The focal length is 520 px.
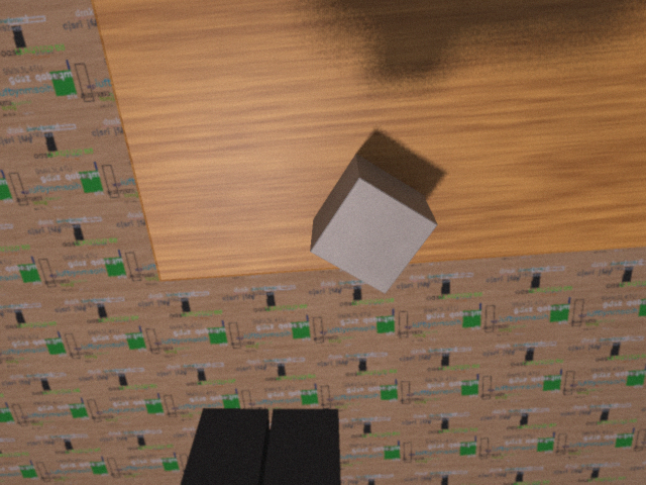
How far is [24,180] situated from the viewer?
121.3 cm

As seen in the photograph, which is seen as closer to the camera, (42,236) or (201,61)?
(201,61)

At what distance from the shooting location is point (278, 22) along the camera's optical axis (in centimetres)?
23.1

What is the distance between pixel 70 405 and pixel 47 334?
0.239 metres

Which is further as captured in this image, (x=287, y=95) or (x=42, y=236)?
(x=42, y=236)

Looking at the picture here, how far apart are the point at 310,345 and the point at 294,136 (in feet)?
3.861

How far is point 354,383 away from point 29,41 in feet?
3.680

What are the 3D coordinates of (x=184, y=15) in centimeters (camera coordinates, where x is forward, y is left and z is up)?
(23.1, 6.1, 10.0)

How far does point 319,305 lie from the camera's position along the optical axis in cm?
133.4

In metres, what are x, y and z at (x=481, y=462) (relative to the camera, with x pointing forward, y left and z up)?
(1.539, -0.470, -0.649)

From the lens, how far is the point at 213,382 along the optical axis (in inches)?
56.68

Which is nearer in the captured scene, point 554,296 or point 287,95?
point 287,95

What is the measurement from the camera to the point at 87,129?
3.813ft

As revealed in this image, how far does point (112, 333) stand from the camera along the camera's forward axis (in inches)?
54.38

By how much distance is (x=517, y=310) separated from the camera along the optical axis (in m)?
1.328

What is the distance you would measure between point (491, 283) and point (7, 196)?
118.5 cm

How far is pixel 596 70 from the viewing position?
9.31 inches

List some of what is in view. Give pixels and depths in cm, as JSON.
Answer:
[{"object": "block", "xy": [371, 224], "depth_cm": 22.6}]
